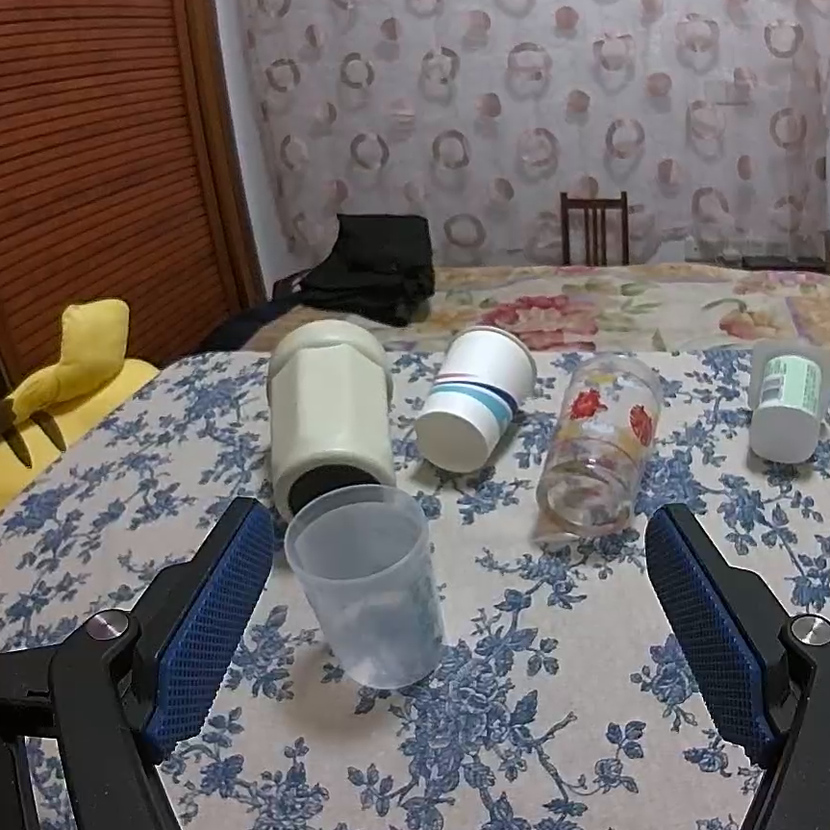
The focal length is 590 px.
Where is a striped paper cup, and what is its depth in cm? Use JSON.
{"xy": [477, 411], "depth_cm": 35.9}
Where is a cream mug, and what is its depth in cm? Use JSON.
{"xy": [327, 418], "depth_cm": 31.9}
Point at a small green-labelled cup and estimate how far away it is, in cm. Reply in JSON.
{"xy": [783, 402], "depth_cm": 32.1}
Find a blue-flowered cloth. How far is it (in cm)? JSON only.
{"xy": [477, 751], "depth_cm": 20.0}
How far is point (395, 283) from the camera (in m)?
1.309
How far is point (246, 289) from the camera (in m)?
1.490
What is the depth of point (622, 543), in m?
0.301
